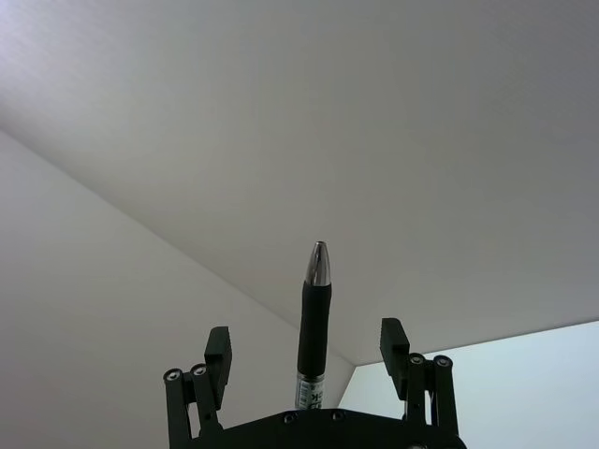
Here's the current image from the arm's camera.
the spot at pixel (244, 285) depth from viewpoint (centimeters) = 76.0
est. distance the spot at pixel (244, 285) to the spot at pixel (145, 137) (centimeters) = 36.9
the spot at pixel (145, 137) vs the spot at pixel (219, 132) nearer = spot at pixel (219, 132)
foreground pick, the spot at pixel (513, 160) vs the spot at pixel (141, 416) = spot at pixel (513, 160)
